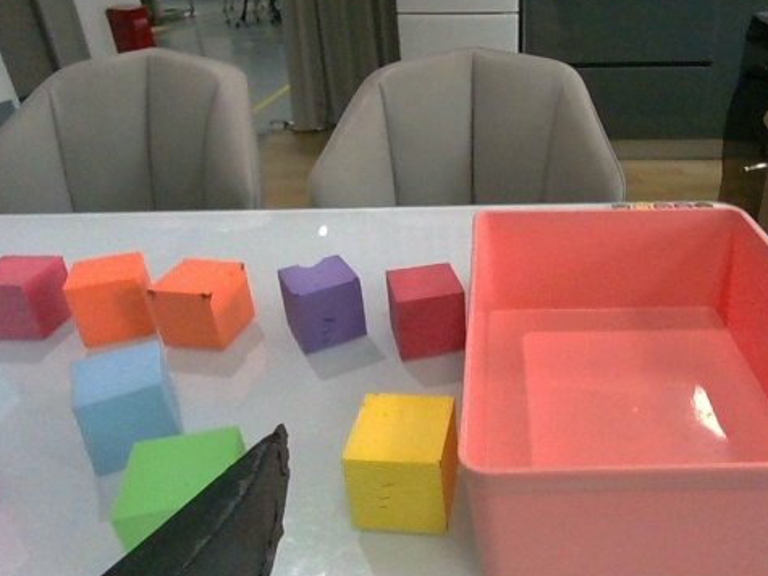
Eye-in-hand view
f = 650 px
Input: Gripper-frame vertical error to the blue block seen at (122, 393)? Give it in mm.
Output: down by 201
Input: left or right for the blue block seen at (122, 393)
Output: left
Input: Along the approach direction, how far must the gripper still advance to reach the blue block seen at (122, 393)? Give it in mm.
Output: 262
